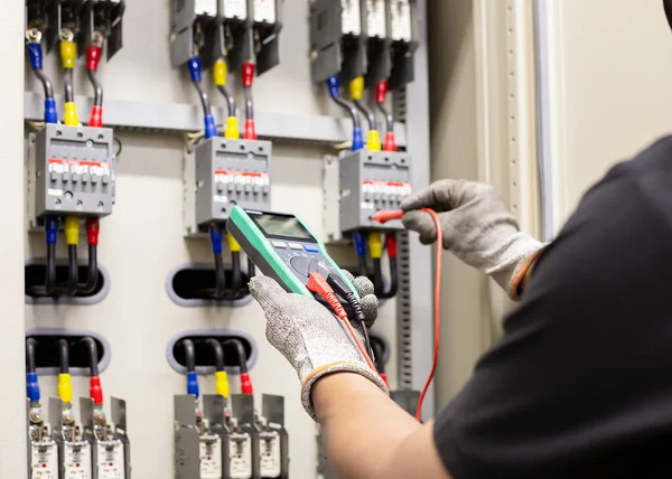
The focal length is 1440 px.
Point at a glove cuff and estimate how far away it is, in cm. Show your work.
Pixel: (332, 371)
Edge pixels: (301, 390), (376, 373)
Span in the image = √((376 − 301)² + (390 − 373)²) = 77 px
True span ≈ 7.3 cm
Distance from the camera = focal length × true span / span in the image = 1440 × 7.3 / 77 = 136.5 cm
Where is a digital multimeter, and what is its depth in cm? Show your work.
Pixel: (282, 249)
Edge pixels: (230, 214), (358, 297)
Span in the image = √((358 − 230)² + (297 − 214)²) = 153 px
True span ≈ 17.5 cm
Distance from the camera = focal length × true span / span in the image = 1440 × 17.5 / 153 = 164.7 cm
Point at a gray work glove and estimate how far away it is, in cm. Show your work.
Pixel: (314, 334)
Edge pixels: (250, 281), (388, 393)
Span in the image = √((388 − 250)² + (393 − 281)²) = 178 px
True span ≈ 18.0 cm
Distance from the camera = focal length × true span / span in the image = 1440 × 18.0 / 178 = 145.6 cm
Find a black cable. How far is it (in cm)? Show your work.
Pixel: (353, 304)
Edge pixels: (334, 273), (372, 356)
Span in the image = √((372 − 334)² + (356 − 273)²) = 91 px
True span ≈ 9.8 cm
Distance from the camera = focal length × true span / span in the image = 1440 × 9.8 / 91 = 155.1 cm
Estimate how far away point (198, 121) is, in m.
2.097
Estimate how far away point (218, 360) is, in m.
2.065
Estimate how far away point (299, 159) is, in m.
2.217
